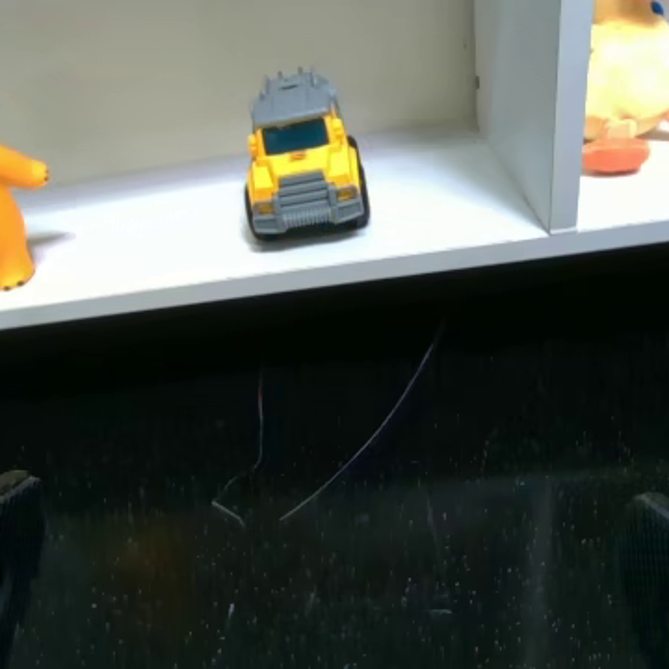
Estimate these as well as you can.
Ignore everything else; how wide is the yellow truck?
5.7 centimetres
